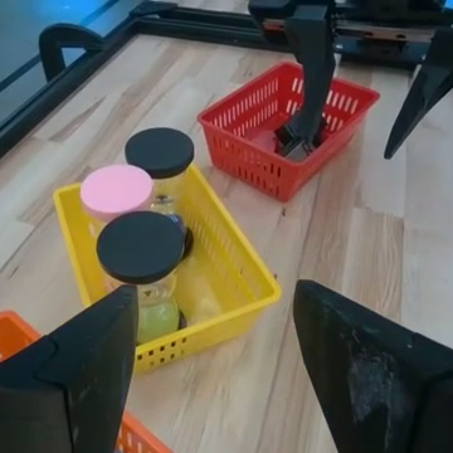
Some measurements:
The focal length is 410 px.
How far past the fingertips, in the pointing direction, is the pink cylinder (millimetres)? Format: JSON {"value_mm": 144}
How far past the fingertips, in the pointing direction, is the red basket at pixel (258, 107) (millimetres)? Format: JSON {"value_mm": 365}
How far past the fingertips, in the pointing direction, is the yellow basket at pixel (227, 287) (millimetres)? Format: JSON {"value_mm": 177}
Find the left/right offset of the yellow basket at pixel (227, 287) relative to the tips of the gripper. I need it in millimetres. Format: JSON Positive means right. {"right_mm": 22}
